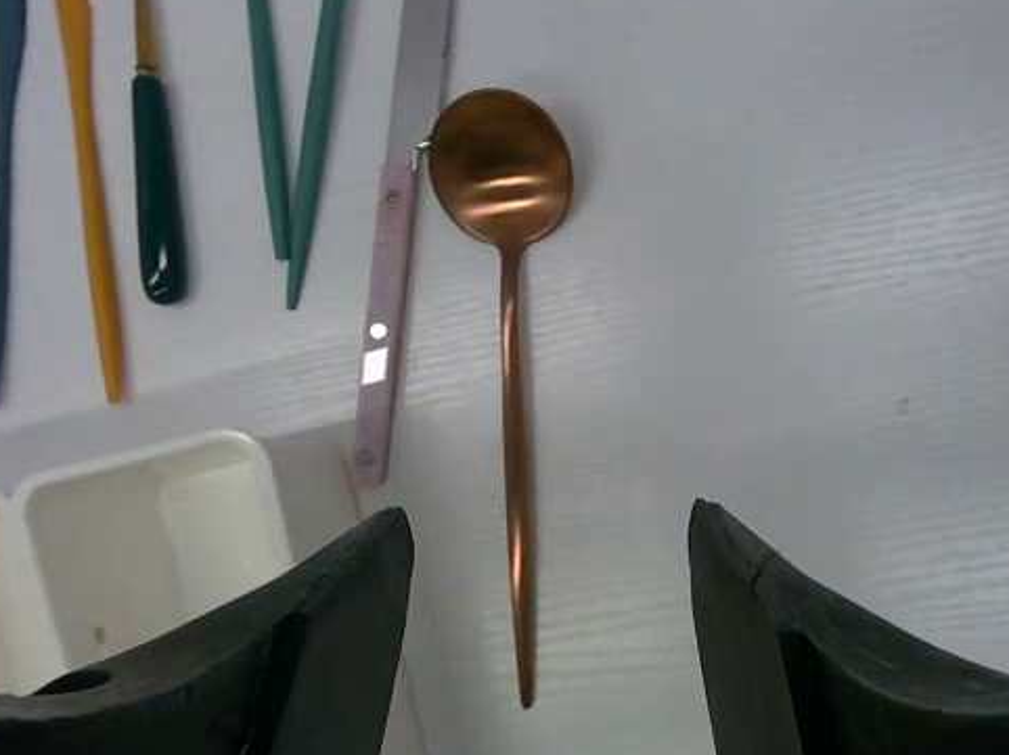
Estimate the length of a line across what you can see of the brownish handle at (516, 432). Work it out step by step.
Real span ≈ 16.3 cm
Edge pixels: (509, 251), (527, 707)
Apparent span = sqrt((527 - 509)^2 + (707 - 251)^2) = 456 px
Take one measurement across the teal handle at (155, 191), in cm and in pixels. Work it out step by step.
Real span ≈ 8.7 cm
Edge pixels: (144, 72), (167, 305)
Apparent span = sqrt((167 - 144)^2 + (305 - 72)^2) = 234 px
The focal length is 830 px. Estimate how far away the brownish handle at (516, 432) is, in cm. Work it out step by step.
Distance = focal length * real span / apparent span = 830 * 16.3 / 456 = 29.7 cm
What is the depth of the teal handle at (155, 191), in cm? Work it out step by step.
Distance = focal length * real span / apparent span = 830 * 8.7 / 234 = 30.9 cm
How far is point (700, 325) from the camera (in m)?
0.28
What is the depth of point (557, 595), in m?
0.29
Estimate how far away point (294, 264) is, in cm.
30.4
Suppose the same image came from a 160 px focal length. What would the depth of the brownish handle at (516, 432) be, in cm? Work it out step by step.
Distance = focal length * real span / apparent span = 160 * 16.3 / 456 = 5.7 cm
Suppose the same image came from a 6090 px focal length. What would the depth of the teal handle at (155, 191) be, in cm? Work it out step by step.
Distance = focal length * real span / apparent span = 6090 * 8.7 / 234 = 226.4 cm
